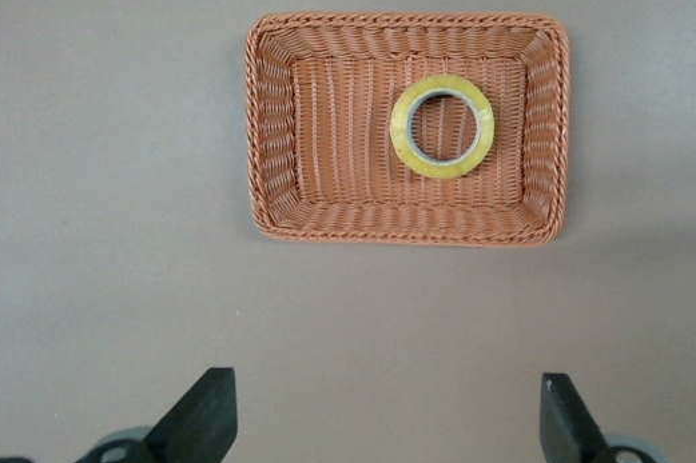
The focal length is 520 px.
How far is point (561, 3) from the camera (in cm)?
58.9
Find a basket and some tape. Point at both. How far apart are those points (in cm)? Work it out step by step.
Basket: at (327, 74), depth ~ 60.7 cm
Tape: at (428, 87), depth ~ 55.5 cm
Difference in the image plane ~ 12.0 cm
Depth difference = 60.7 - 55.5 = 5.2 cm
Straight-line distance = sqrt(difference in the image plane**2 + depth difference**2) = sqrt(12.0**2 + 5.2**2) = 13.1 cm
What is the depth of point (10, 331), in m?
0.674
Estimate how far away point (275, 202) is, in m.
0.593
